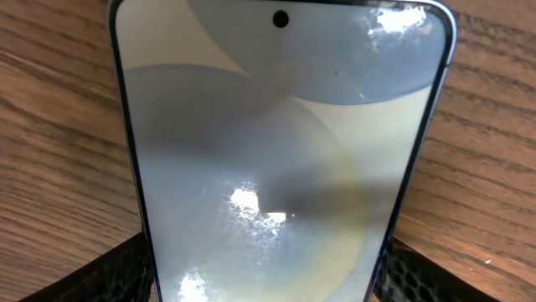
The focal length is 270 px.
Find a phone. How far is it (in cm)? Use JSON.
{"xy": [280, 91], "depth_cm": 6.2}
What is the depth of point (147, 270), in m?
0.089
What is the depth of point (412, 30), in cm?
5.6
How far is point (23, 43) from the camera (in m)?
0.068
